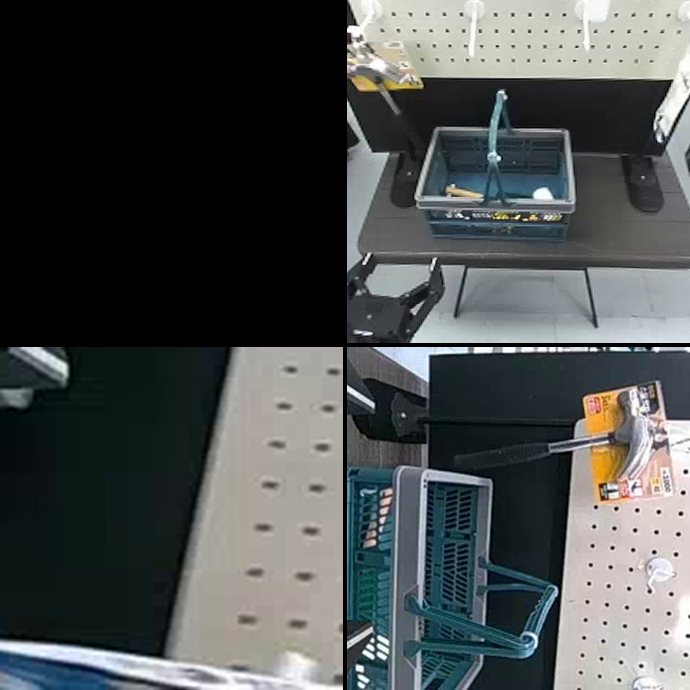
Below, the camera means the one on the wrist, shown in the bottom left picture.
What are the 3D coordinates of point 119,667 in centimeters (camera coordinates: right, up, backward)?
(-2.1, -6.2, -28.6)

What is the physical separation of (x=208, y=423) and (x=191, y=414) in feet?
0.060

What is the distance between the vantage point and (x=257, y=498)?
1.392ft

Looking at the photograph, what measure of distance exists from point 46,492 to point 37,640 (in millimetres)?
109

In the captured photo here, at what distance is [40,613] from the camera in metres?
0.467

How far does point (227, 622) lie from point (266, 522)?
69mm

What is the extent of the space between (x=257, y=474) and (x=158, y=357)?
153 mm

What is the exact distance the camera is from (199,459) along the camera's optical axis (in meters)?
0.481

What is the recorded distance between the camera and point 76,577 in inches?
18.55

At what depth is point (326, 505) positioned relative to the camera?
0.409m

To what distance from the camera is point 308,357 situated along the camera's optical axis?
463 mm

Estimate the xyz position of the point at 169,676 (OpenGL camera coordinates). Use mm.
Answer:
(-1, -64, -273)

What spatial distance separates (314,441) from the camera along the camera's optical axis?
0.432m

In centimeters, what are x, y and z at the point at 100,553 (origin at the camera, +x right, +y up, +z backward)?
(-4.5, -2.4, -47.4)

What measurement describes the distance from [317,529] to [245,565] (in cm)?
5.0

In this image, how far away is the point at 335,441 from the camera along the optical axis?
42.8 centimetres

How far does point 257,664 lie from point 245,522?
0.303ft

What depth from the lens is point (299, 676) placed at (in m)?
0.280
